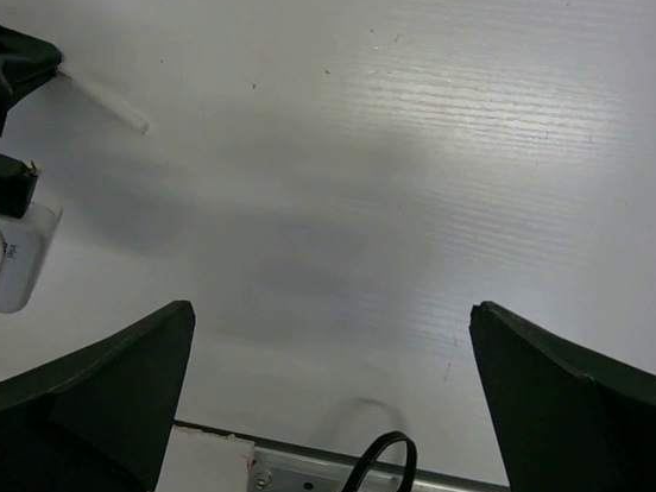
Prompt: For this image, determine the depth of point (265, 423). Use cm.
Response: About 31.4 cm

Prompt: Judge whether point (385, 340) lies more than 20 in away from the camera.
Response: No

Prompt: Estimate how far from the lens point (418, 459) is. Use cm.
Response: About 30.5 cm

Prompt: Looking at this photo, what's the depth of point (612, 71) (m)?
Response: About 0.236 m

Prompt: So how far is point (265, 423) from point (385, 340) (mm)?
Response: About 101 mm

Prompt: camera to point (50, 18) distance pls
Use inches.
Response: About 10.6 in

